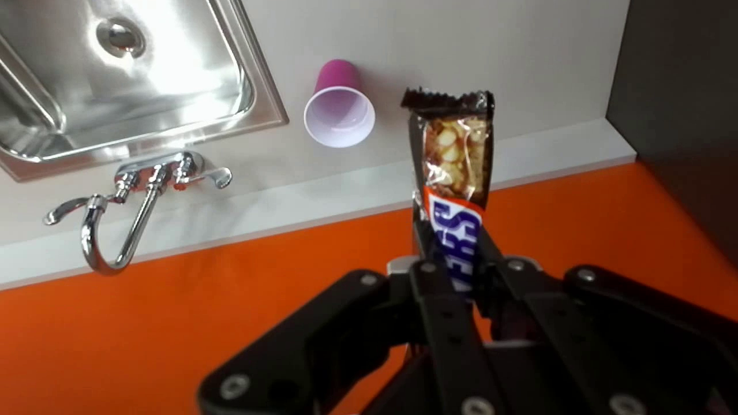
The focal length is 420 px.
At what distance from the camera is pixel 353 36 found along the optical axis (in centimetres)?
59.2

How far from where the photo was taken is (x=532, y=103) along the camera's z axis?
69.2 cm

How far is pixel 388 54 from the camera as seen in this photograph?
0.61 meters

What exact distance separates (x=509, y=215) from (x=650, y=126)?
0.786 feet

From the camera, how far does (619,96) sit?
2.189 feet

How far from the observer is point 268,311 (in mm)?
607

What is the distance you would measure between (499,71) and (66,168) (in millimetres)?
726

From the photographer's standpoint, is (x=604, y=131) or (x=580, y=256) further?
(x=604, y=131)

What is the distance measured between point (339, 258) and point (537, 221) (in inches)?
11.86

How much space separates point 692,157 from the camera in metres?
0.55

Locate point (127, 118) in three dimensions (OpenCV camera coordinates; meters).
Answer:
(-0.421, -0.155, 0.735)

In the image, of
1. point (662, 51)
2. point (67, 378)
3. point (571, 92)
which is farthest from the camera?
point (571, 92)

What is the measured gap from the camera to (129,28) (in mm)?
647

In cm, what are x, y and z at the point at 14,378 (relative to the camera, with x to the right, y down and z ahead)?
(-51.5, 24.8, 61.8)

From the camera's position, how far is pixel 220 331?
23.64 inches

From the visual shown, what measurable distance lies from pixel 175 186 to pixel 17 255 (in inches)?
14.88

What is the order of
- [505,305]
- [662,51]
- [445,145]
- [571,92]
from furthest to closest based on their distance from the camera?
[571,92]
[662,51]
[445,145]
[505,305]

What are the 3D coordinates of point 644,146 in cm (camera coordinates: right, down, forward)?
(42.2, -9.4, 64.1)

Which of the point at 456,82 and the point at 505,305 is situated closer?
the point at 505,305

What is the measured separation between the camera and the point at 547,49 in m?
0.63

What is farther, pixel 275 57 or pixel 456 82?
pixel 456 82

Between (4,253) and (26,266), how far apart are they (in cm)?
8.4

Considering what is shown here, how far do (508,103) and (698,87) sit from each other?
250 millimetres
